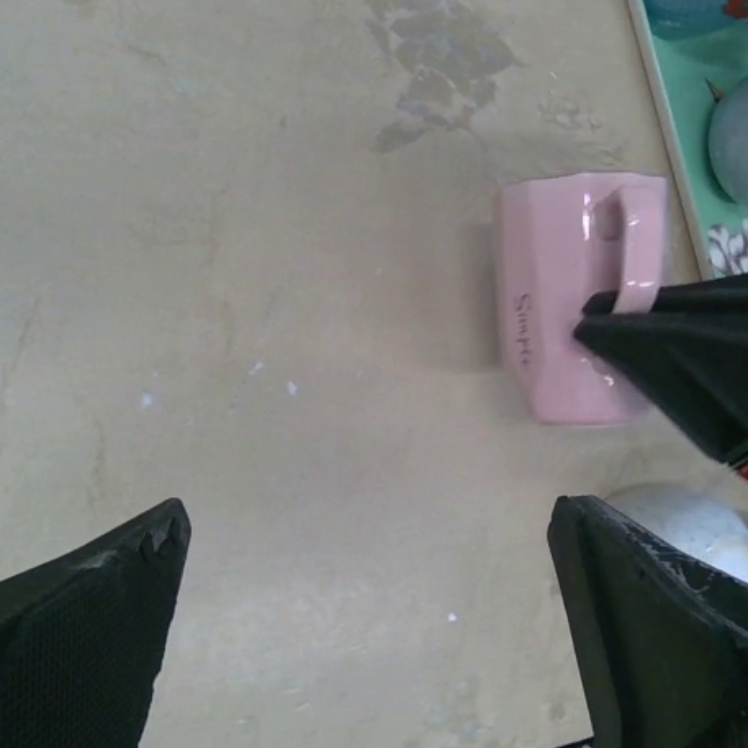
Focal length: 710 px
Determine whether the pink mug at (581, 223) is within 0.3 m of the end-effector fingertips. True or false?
True
